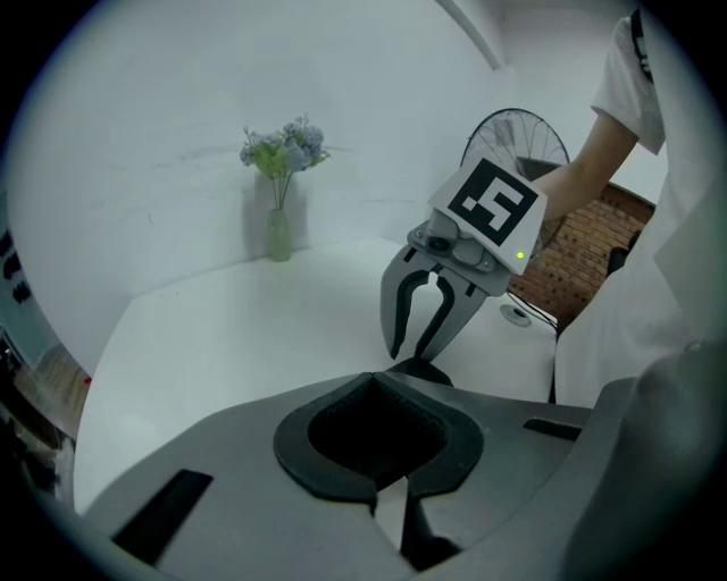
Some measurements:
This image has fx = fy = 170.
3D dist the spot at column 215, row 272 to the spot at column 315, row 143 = 0.382m.
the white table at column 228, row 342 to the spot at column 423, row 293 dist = 0.338m.
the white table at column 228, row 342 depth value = 0.194m.
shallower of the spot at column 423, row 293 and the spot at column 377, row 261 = The spot at column 423, row 293.
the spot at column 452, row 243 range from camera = 0.128m.
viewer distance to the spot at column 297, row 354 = 0.196m.
